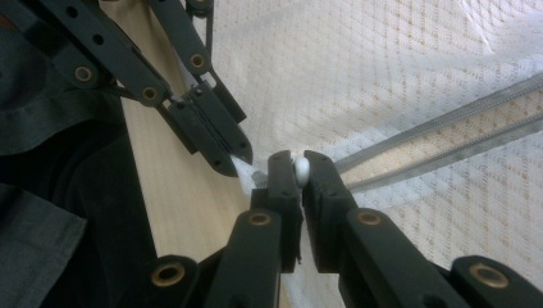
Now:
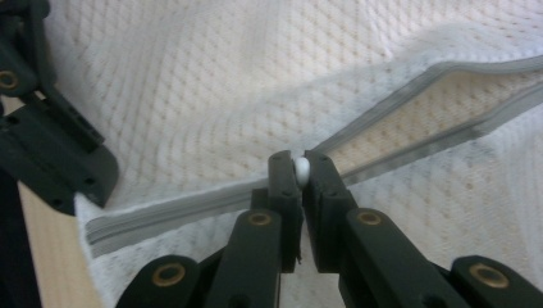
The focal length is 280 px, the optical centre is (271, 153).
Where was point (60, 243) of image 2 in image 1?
[172, 213]
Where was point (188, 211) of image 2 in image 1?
hidden
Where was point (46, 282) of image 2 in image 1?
[161, 246]
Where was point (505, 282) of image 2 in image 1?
on the gripper
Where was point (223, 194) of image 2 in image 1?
hidden
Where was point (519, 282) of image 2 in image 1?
on the gripper
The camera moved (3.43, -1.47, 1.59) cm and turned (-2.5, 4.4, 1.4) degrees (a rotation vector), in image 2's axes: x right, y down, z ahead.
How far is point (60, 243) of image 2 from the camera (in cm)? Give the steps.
Match in image 1: (172, 213)
Lens distortion: small
With the camera's turn undone = (172, 213) rotated by (2.5, -4.4, -1.4) degrees = (149, 205)
Shift in x = 149 - 60 = 89 px
Pixels from centre = 149 - 271 = -122 px
Depth = (focal length * move right - pixels from centre * move ahead) / shift = (280 * 3.43 - (-122) * 1.59) / 89 = (960.4 - (-193.98)) / 89 = 1154.38 / 89 = 13.0 cm
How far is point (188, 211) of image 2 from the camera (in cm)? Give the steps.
Match in image 1: hidden, so can't triangulate
Depth ~ 9.6 cm
